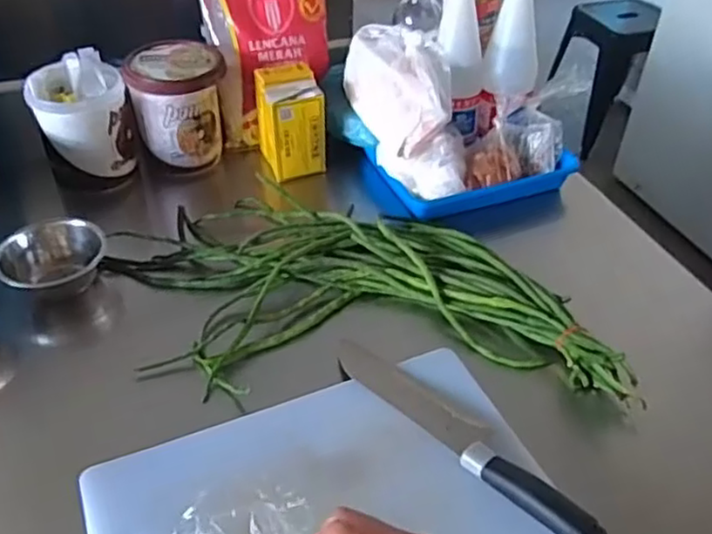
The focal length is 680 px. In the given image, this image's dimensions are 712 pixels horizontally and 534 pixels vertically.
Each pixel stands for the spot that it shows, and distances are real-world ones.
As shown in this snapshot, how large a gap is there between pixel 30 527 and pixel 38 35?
1237mm

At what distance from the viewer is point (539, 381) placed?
0.668m

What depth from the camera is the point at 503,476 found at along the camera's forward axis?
54.4 centimetres

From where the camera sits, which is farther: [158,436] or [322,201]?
[322,201]

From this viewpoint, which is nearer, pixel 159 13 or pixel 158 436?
pixel 158 436

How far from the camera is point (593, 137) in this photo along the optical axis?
243.7cm

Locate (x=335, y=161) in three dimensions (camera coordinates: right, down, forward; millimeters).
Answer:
(-30, -153, 990)

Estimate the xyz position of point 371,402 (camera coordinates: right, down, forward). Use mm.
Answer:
(14, 118, 597)

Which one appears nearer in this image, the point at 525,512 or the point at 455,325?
the point at 525,512

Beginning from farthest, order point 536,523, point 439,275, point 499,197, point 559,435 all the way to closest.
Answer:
point 499,197 > point 439,275 > point 559,435 > point 536,523

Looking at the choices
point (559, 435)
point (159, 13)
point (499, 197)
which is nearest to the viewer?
point (559, 435)

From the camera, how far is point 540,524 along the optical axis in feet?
1.710

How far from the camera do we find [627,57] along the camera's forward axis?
246.0 cm

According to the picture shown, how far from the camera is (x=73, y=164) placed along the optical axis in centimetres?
83.6

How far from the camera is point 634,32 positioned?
2.304m

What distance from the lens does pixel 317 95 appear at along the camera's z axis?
839mm

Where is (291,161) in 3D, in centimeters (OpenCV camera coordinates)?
(-8.3, -13.6, 88.5)

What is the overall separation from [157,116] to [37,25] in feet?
3.057

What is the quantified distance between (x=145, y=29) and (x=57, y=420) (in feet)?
4.009

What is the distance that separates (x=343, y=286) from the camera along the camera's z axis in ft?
2.426

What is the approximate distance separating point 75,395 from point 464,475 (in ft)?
1.462

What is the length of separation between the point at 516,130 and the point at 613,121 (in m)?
1.686

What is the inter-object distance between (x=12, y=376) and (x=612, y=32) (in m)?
2.176
